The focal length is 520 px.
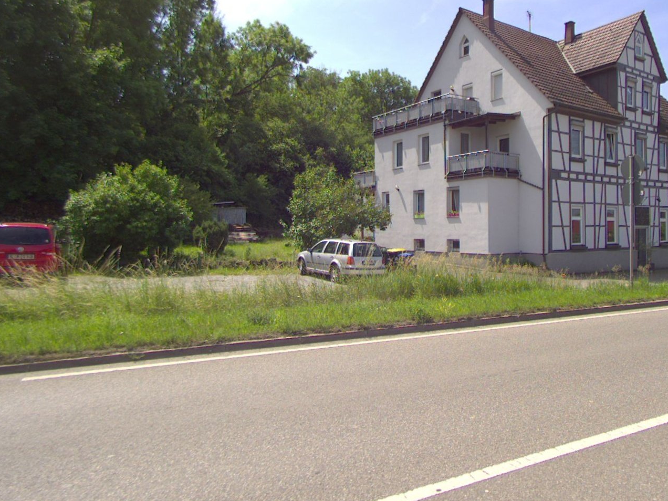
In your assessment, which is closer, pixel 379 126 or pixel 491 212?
pixel 491 212

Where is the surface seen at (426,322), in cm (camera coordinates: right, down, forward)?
(142, 106, 789)

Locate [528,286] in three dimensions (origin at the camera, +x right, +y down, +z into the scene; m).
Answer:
(4.35, 0.78, 11.32)

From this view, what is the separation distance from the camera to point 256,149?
1818 inches

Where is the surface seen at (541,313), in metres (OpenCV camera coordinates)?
(3.69, 1.09, 9.01)

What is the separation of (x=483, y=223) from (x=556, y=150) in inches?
203

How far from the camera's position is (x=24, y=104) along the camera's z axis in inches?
989

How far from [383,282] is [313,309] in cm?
287

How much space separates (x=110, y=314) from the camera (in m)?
7.03

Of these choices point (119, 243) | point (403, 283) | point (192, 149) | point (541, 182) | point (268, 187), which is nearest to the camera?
point (403, 283)

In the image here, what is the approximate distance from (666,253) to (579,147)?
418 inches

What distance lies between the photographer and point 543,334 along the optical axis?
734cm

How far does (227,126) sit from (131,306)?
48.2 m

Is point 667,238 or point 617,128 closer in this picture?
point 617,128

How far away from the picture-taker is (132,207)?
18.9 metres

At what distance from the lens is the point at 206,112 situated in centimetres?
5612

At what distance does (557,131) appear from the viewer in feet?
81.7

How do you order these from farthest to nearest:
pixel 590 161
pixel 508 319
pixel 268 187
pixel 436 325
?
pixel 268 187
pixel 590 161
pixel 508 319
pixel 436 325

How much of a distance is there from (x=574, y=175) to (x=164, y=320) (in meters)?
24.3

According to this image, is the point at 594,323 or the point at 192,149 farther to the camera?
the point at 192,149

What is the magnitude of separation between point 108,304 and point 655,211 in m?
32.1

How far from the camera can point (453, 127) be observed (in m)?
27.1

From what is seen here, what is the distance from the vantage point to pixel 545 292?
1030 centimetres
